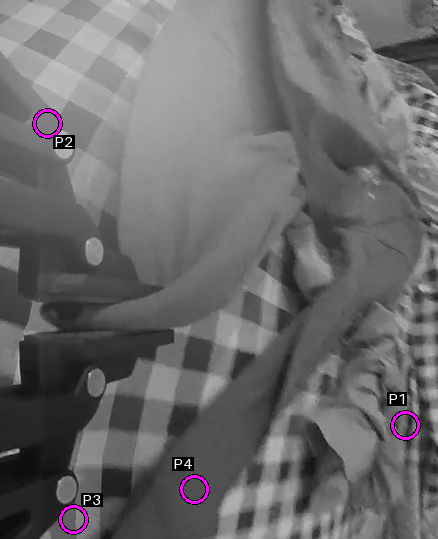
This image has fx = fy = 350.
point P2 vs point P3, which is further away point P3
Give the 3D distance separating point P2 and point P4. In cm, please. 23.5
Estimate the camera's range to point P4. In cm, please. 20.8
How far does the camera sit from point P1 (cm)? 58.0
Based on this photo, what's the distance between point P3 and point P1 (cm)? 65.6
